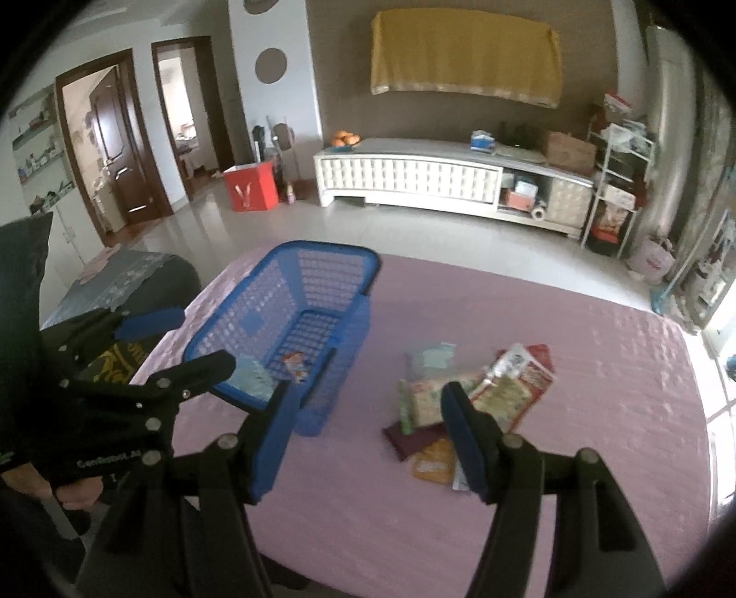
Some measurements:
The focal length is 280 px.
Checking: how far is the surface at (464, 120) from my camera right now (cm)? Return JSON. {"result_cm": 137.6}
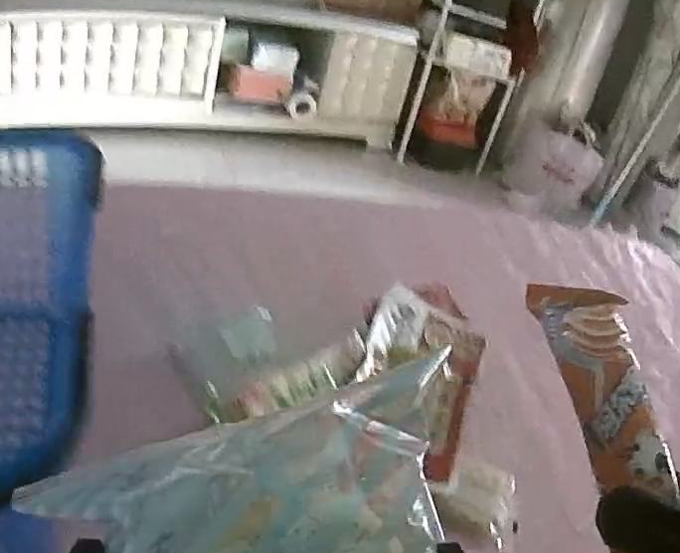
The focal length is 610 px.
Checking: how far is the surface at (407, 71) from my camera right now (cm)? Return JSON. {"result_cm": 177.9}
